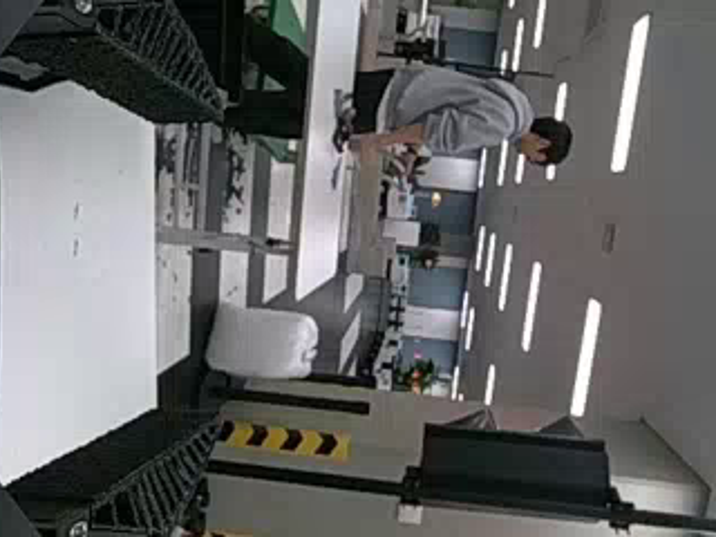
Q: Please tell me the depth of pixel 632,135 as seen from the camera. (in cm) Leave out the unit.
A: 386.3
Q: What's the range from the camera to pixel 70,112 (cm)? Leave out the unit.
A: 48.0
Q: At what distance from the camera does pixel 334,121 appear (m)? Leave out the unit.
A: 1.633
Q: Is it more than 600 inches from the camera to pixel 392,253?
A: No.
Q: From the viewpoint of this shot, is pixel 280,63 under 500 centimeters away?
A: Yes.
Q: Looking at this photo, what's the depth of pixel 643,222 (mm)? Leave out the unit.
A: 3457
